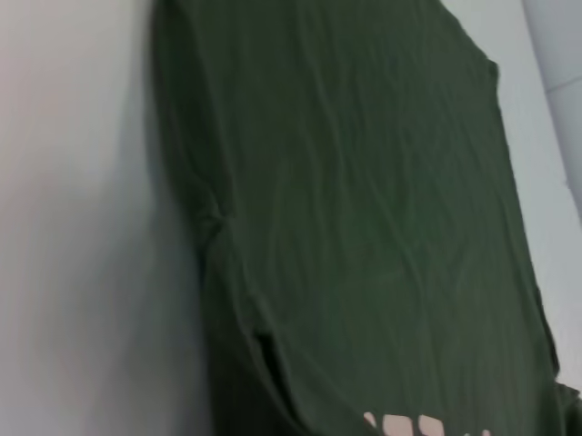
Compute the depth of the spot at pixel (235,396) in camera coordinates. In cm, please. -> The spot at pixel (235,396) sits about 23.2cm away.
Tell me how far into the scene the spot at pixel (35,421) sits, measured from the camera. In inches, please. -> Roughly 7.0in.
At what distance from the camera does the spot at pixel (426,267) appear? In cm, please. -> Roughly 40.9cm from the viewpoint.
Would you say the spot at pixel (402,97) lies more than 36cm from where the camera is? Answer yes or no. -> yes
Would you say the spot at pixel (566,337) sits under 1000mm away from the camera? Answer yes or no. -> yes
